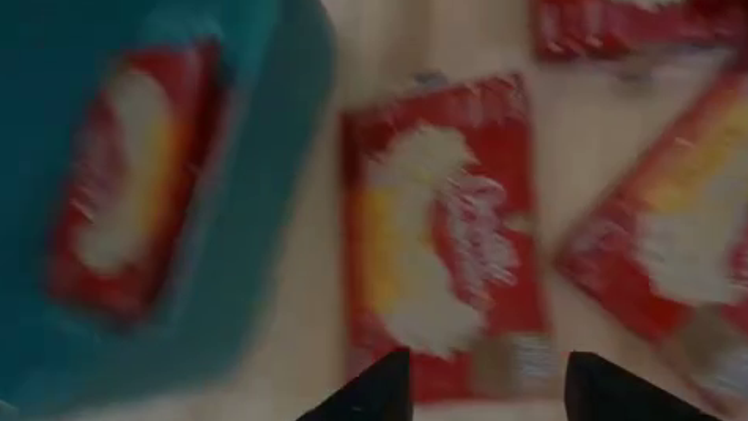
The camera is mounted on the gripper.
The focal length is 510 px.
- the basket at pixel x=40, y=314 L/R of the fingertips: left
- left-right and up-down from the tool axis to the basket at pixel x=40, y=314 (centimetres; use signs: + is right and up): (-25.6, -6.2)
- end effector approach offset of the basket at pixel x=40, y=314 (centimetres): 17.9
